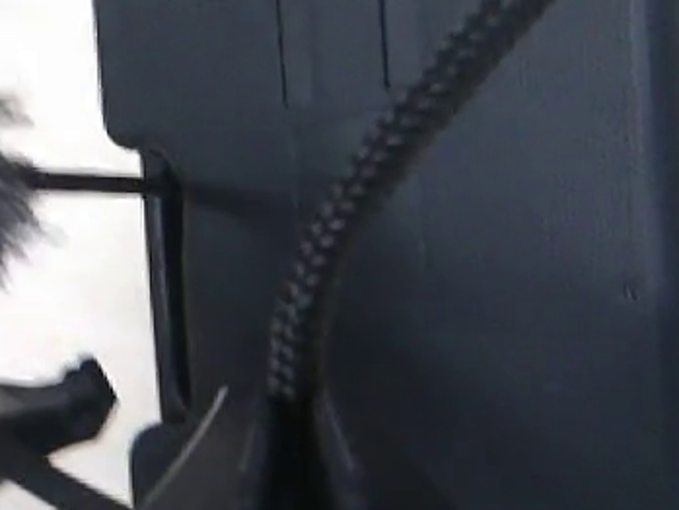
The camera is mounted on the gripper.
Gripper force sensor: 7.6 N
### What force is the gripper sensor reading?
The gripper force sensor reads 7.6 N.

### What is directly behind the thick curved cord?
A large dark panel

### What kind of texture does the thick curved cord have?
It has a braided, woven-looking texture.

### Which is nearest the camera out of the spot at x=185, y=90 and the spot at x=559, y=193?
the spot at x=559, y=193

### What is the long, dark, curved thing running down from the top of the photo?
It is a thick dark cord or cable.

